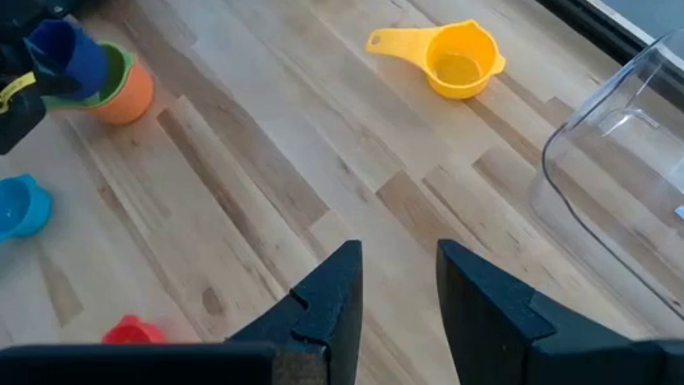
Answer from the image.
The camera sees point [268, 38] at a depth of 49.5 cm.
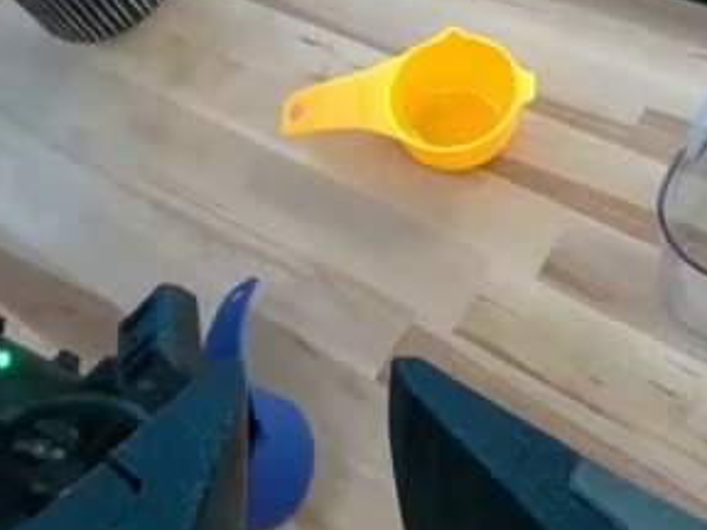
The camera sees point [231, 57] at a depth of 52.9 cm.
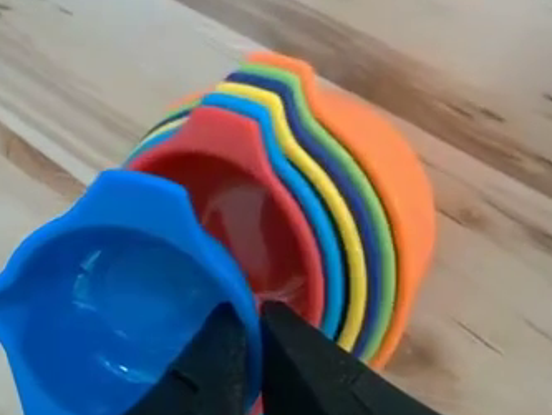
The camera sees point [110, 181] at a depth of 10.2 cm.
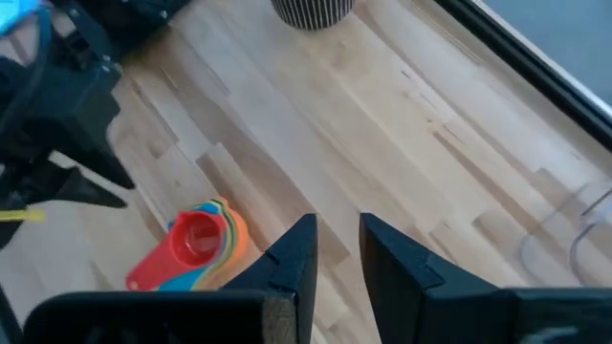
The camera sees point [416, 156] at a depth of 39.7 cm.
